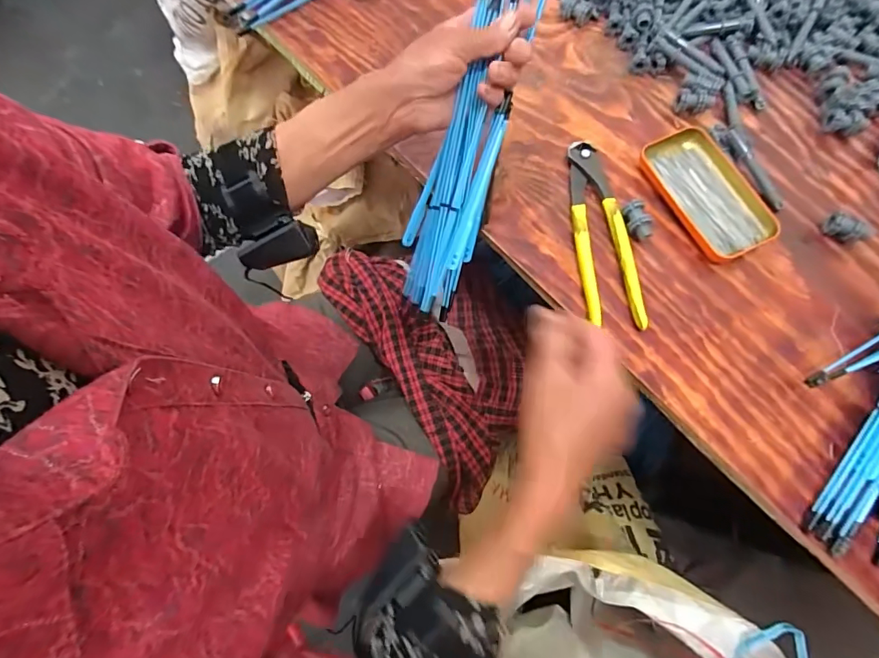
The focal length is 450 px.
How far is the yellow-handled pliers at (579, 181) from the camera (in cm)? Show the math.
Edges: (595, 149), (634, 325)
True span across the line of sight ≈ 18.0 cm
Apparent span = √((634 - 595)² + (325 - 149)²) = 180 px
Distance = focal length · true span / apparent span = 450 · 18.0 / 180 = 45.0 cm
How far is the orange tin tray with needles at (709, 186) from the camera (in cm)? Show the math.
Edges: (665, 136), (751, 250)
True span across the line of sight ≈ 14.6 cm
Apparent span = √((751 - 665)² + (250 - 136)²) = 143 px
Distance = focal length · true span / apparent span = 450 · 14.6 / 143 = 45.9 cm
